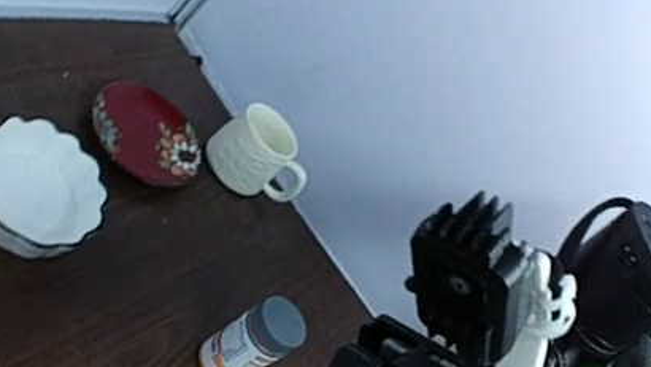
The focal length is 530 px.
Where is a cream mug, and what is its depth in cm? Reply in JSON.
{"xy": [254, 148], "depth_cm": 65.5}
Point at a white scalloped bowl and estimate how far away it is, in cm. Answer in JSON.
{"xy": [38, 196], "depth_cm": 42.5}
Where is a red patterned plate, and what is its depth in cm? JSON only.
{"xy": [145, 132], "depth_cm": 60.4}
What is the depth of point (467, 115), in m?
0.745
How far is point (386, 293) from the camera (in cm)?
84.5
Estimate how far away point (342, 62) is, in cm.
78.7
